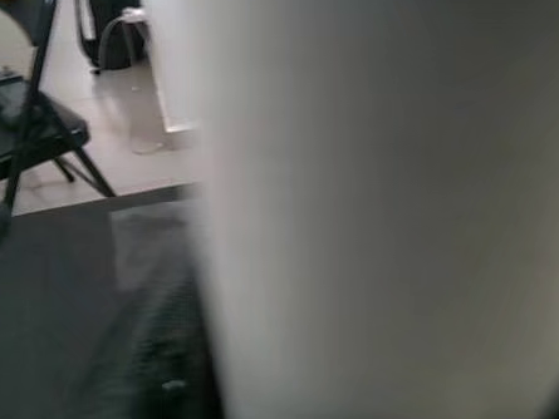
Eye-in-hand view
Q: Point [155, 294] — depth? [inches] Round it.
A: 3
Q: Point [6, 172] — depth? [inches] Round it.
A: 35
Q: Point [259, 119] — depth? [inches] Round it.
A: 2
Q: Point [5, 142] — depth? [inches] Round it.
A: 35
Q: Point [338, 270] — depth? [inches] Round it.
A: 2
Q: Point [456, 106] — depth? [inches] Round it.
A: 2
